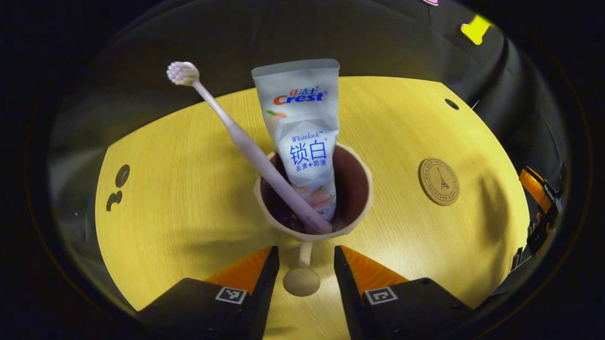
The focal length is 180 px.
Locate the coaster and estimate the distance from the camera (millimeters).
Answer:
(438, 181), 205 millimeters

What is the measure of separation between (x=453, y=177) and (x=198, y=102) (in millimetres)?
484

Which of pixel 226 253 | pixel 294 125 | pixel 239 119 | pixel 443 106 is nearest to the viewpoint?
pixel 294 125

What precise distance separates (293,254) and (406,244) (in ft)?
0.44

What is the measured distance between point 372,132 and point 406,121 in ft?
0.30

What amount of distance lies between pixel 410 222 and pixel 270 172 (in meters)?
0.18

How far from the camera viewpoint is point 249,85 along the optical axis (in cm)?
27.2

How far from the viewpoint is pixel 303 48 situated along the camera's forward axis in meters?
0.21

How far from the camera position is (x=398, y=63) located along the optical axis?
290 mm

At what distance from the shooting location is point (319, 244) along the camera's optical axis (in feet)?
0.55

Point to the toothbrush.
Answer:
[243,144]

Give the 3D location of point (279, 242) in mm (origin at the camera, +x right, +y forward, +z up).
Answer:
(-25, 166, -86)

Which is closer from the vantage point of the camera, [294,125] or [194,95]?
[294,125]

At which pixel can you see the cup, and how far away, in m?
(353, 190), 0.134 m

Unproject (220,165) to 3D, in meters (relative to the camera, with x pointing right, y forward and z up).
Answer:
(-0.106, 0.208, 0.007)

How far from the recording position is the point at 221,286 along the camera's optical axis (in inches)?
2.60

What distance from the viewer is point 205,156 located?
214mm

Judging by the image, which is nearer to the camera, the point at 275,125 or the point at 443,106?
the point at 275,125

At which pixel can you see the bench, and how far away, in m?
(178, 200), 0.180 m

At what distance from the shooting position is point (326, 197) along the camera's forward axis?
132 mm

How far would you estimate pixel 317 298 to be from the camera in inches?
5.29

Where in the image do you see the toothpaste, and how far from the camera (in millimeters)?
(301, 130), 103 millimeters
